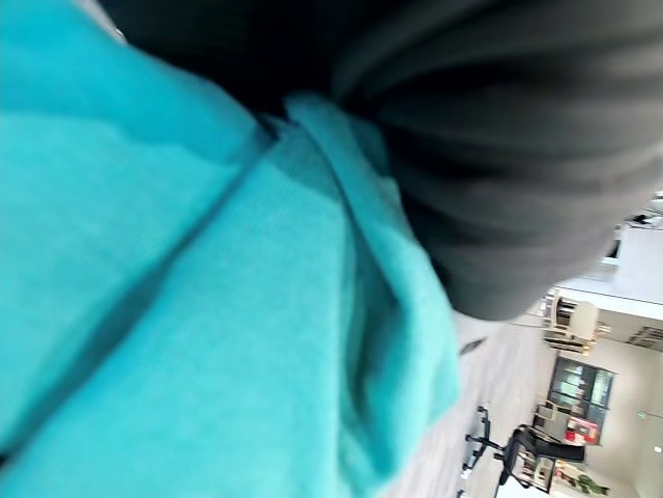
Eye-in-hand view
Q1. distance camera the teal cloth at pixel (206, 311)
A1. 6.3 centimetres.

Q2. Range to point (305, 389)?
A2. 7.0 centimetres.

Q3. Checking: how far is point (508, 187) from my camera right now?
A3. 6.5 centimetres.

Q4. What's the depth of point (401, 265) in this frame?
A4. 6.9 centimetres.

